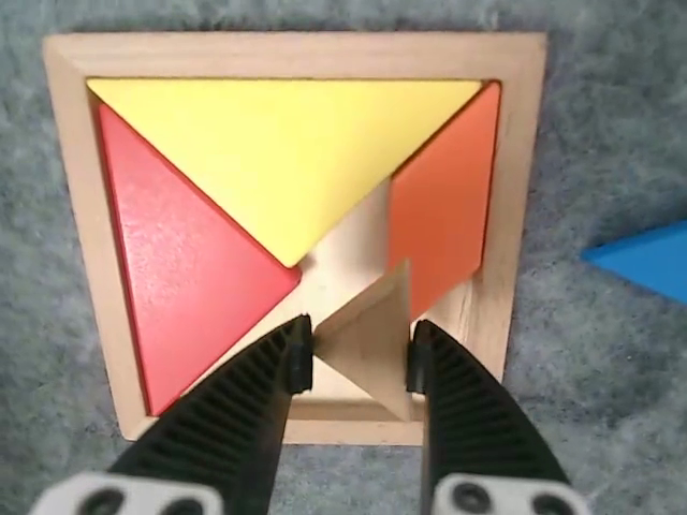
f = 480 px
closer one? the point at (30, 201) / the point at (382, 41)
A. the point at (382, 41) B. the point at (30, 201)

A

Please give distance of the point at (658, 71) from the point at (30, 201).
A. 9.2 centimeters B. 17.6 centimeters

B

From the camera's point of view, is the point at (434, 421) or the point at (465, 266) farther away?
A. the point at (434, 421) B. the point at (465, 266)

B

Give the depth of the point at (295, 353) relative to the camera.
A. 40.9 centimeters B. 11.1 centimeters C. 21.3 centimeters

B

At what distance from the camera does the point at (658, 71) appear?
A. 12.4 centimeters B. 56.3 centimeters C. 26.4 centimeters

A

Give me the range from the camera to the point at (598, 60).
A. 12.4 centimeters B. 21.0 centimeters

A

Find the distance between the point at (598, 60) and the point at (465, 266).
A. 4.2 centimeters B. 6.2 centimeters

B

